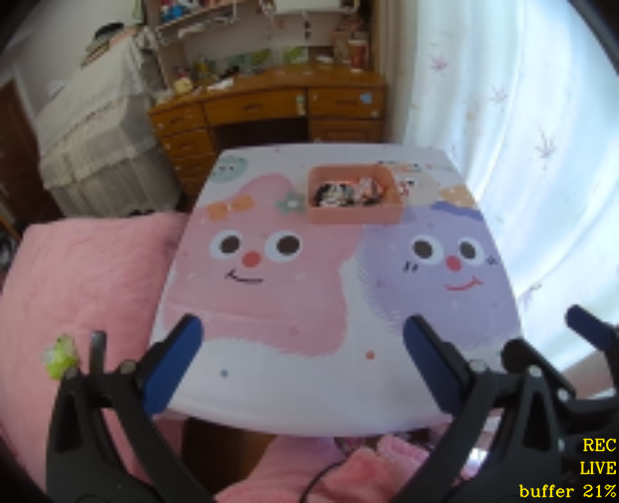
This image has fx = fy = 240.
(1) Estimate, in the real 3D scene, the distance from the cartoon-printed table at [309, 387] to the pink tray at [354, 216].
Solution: ~29.9 cm.
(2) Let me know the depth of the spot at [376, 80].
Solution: ~84.0 cm.
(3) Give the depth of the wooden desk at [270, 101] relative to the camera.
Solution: ~91.6 cm.
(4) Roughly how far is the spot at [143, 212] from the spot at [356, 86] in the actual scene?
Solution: ~153.0 cm.
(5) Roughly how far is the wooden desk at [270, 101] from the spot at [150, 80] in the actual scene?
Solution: ~80.7 cm.
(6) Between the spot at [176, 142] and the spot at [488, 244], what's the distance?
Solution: ~140.6 cm.
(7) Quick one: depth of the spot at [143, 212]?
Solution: ~139.5 cm.
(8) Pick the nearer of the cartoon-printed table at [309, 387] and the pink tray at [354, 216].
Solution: The cartoon-printed table.
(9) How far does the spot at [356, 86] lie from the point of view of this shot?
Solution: ~82.6 cm.
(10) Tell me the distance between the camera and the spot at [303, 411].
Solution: ~26.6 cm.
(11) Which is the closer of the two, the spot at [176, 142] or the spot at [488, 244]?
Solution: The spot at [488, 244].
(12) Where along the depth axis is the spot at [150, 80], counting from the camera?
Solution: ~92.1 cm.
